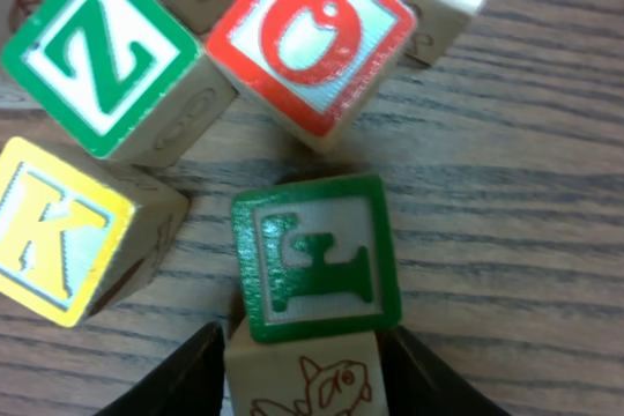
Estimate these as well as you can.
If a divider is placed between the pale block near (75, 221) and the green-faced block near (311, 225), on which side of it in the image does the pale block near (75, 221) end up, left or right? left
Would a coin placed midway between the pale block near (75, 221) and the green-faced block near (311, 225) be on the left of the green-faced block near (311, 225) in the photo? yes
